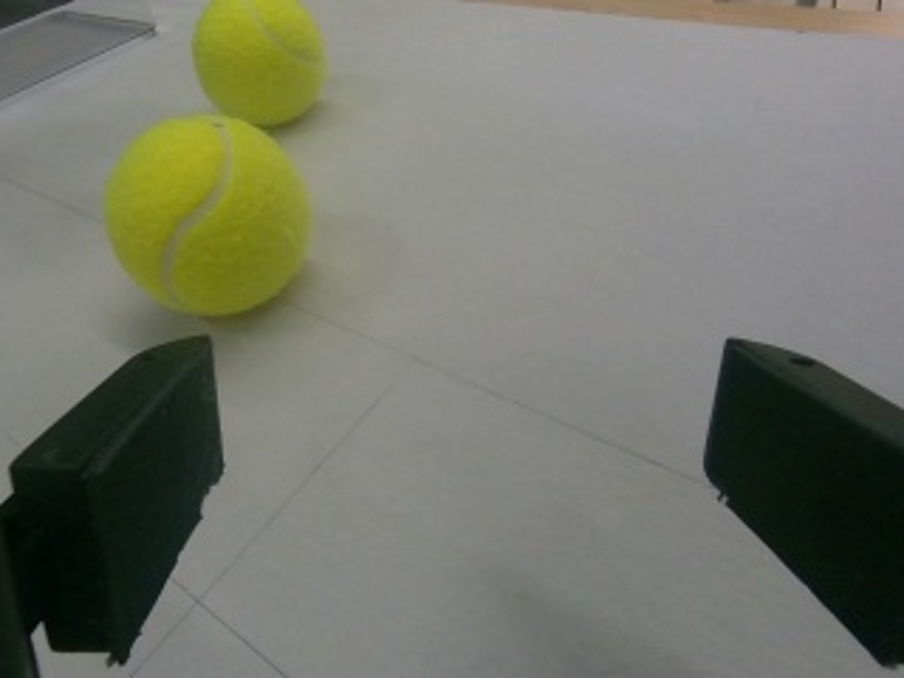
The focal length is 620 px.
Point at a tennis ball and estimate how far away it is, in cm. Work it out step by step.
Location: (210, 213)
Edge pixels: (105, 216), (309, 216)
Apparent span = 309 - 105 = 204 px
True span ≈ 6.2 cm
Distance from the camera = focal length × true span / apparent span = 620 × 6.2 / 204 = 18.8 cm
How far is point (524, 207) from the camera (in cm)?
24.6
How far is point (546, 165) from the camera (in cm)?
26.6
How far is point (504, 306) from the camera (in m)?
0.21
